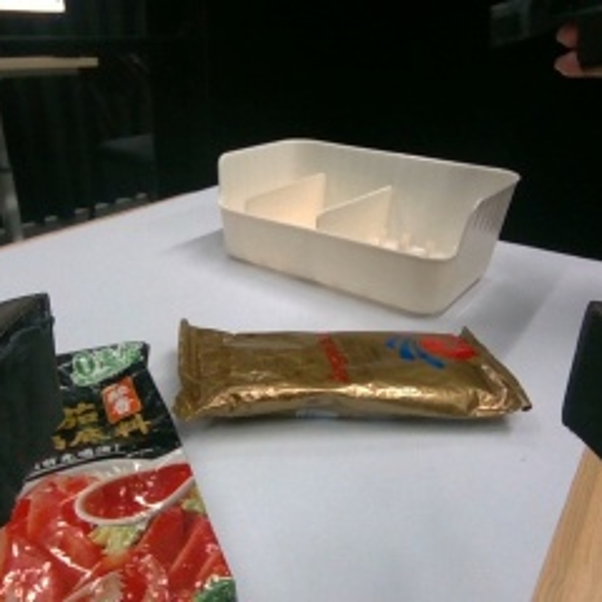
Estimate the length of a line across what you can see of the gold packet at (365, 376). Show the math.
Real size: about 19.2 cm
Edge pixels: (180, 372), (521, 381)
Size in pixels = sqrt((521 - 180)^2 + (381 - 372)^2) = 341 px
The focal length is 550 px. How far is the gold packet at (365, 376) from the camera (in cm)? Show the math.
Distance from the camera = focal length * real size / size in pixels = 550 * 19.2 / 341 = 31.0 cm
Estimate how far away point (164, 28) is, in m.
1.487
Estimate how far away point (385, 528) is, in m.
0.239
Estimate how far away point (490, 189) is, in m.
0.464
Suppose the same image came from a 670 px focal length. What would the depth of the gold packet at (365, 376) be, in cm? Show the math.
Distance from the camera = focal length * real size / size in pixels = 670 * 19.2 / 341 = 37.7 cm
